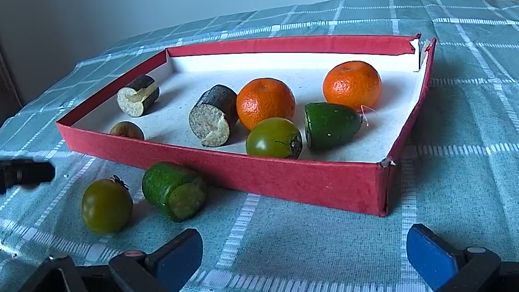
If a tool sweeps the green tomato at [105, 202] rightward in the camera image, does the green tomato at [105, 202] get closer to the green cut fruit at [332, 125]? Yes
If the green cut fruit at [332, 125] slides left in the image, does the sideways gap between it and the green tomato at [105, 202] get smaller? Yes
